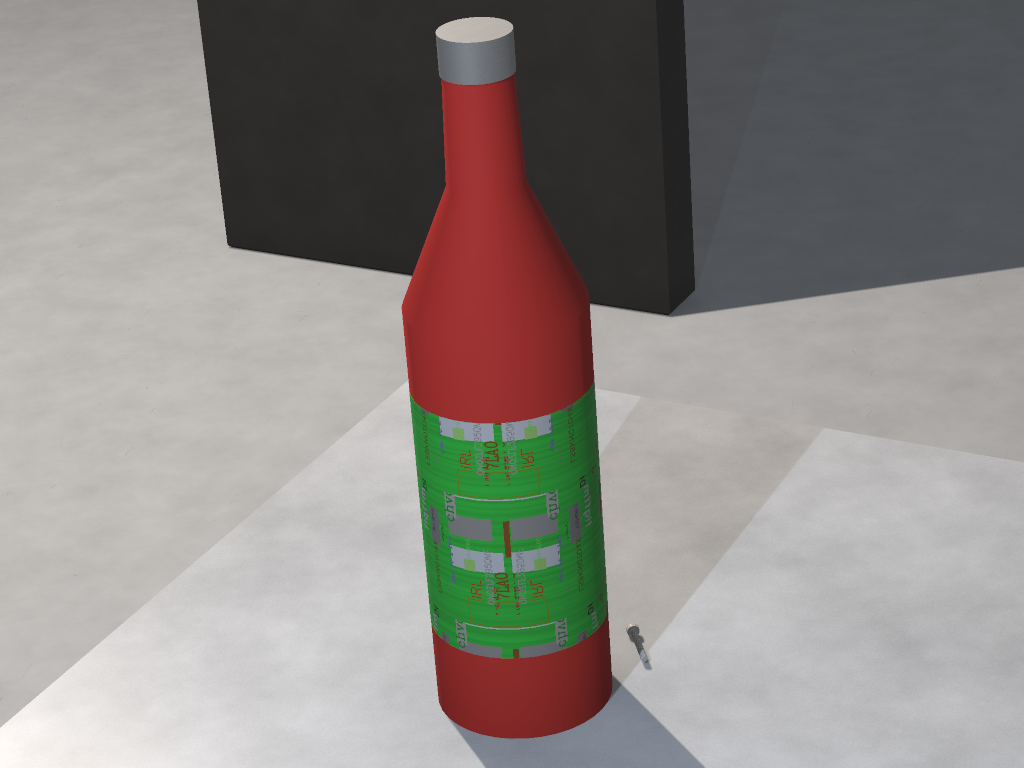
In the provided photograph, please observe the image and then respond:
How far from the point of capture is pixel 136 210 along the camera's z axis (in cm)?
328.6

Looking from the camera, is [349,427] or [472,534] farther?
[349,427]

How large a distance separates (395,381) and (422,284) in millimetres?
1751

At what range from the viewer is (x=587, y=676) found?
3.709 ft

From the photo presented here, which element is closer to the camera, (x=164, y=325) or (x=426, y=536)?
(x=426, y=536)

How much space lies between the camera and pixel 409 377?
1.087 m

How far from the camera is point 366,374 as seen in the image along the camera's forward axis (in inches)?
111.46

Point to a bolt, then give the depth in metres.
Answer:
(634, 633), 1.191 metres

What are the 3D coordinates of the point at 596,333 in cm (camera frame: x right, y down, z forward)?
(9.1, -5.4, 288.3)

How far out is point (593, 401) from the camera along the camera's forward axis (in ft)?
3.585

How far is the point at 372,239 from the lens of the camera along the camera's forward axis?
305.4 cm

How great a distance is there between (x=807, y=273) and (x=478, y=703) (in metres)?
1.907

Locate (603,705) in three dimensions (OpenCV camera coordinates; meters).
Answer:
(0.039, 0.138, 1.147)

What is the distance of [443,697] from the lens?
1148mm

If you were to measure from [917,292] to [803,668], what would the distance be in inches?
70.86

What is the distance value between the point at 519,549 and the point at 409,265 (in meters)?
1.970

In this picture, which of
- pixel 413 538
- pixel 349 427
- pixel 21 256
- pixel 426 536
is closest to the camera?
pixel 426 536

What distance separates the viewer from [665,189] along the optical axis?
284.4 cm
